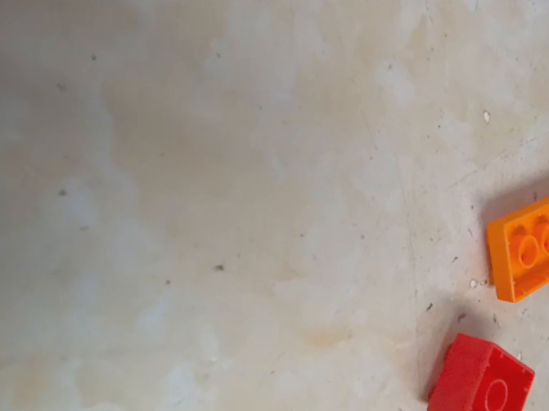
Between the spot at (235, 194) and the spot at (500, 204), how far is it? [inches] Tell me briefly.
Straight line: 4.6 in.

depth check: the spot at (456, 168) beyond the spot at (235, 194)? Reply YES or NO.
YES

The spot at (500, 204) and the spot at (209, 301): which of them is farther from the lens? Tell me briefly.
Farther: the spot at (500, 204)

